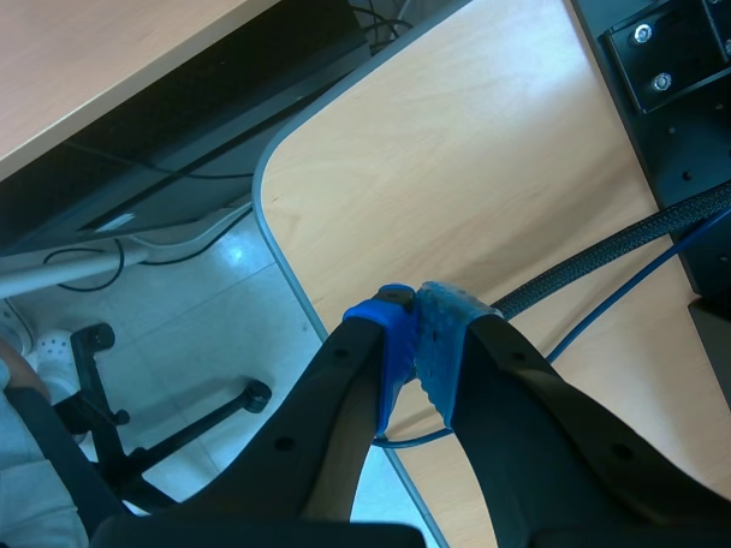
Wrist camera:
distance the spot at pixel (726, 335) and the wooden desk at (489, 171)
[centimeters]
~18.1 centimeters
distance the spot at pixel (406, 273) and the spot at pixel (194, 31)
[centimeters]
~22.0 centimeters
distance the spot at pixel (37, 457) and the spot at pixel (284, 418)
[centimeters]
~73.0 centimeters
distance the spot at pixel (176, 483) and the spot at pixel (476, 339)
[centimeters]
~141.9 centimeters
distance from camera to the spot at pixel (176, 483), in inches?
~50.4 inches
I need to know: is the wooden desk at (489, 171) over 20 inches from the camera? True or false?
false
